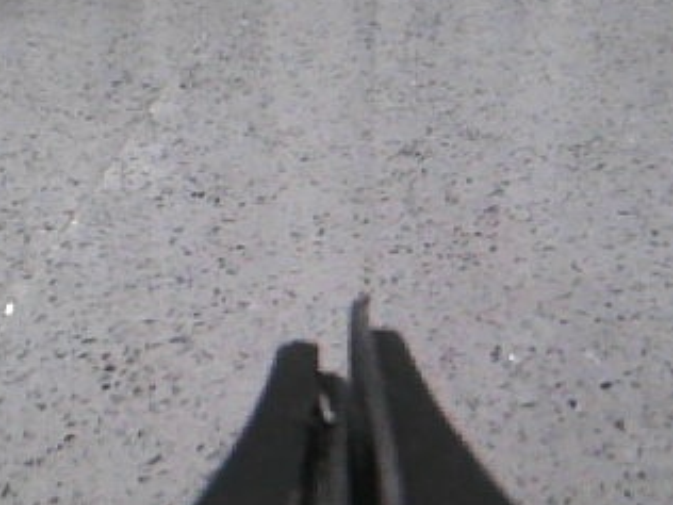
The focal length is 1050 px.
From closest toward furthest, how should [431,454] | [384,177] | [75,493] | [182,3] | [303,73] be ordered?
1. [431,454]
2. [75,493]
3. [384,177]
4. [303,73]
5. [182,3]

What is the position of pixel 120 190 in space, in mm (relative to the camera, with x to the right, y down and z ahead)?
(-60, -17, 289)

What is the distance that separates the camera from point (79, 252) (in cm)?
26.6

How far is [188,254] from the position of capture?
0.871 feet

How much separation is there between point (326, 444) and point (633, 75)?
285 millimetres

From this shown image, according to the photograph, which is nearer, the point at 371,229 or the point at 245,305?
the point at 245,305

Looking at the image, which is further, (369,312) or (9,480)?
(369,312)

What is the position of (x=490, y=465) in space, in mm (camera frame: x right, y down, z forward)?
(30, 41, 211)

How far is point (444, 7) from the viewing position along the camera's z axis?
39.8cm

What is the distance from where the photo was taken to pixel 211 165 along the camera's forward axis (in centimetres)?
30.0

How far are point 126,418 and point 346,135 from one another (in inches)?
4.99

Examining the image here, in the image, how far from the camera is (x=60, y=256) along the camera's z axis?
0.264 metres

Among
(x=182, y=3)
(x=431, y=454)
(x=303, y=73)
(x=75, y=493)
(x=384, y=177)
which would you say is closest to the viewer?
(x=431, y=454)

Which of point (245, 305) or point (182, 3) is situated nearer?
point (245, 305)

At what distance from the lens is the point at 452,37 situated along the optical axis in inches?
14.78

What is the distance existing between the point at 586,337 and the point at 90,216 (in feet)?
0.427

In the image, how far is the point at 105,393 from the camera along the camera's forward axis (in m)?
0.225

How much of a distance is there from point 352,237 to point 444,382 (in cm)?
5.7

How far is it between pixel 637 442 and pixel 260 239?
10.5cm

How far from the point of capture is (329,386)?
103 mm

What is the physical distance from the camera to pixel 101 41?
36.9 cm

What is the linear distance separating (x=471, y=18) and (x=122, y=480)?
244mm

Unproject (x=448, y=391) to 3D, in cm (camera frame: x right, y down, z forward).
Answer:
(2.4, 2.9, 22.7)
